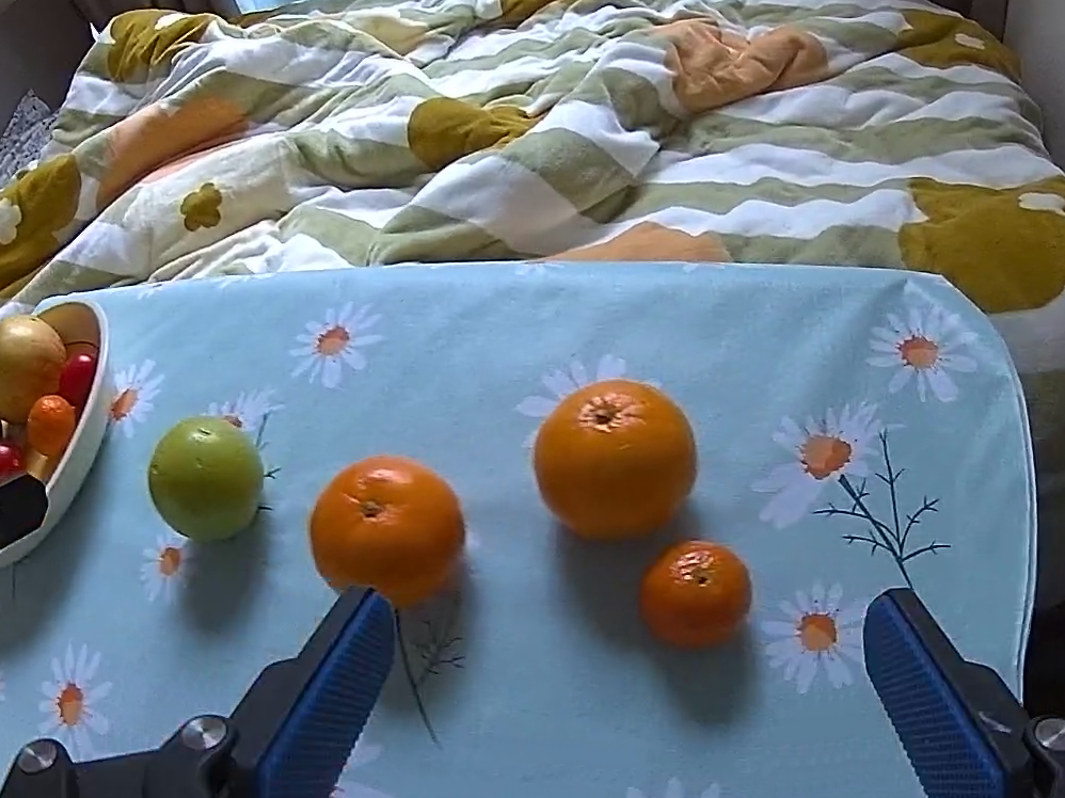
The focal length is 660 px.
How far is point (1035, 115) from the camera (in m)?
0.663
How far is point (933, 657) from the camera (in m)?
0.089
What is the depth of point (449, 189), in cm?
54.8
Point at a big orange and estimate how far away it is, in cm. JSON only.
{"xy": [613, 451], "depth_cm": 21.6}
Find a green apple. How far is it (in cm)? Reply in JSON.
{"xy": [204, 471], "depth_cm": 22.8}
